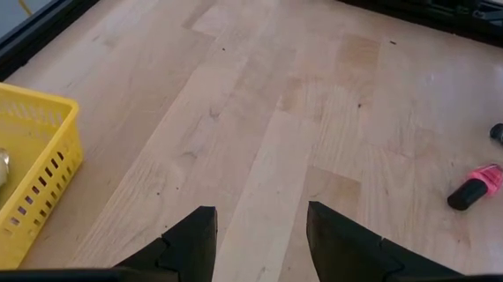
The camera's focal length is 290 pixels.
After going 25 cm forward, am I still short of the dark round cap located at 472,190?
No
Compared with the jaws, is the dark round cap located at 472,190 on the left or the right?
Right
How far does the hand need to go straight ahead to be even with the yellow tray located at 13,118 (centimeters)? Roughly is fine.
About 12 cm
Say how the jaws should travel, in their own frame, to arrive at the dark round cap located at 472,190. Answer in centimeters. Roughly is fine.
Right 19 cm; down 5 cm; forward 12 cm
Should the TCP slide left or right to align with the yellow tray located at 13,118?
Left
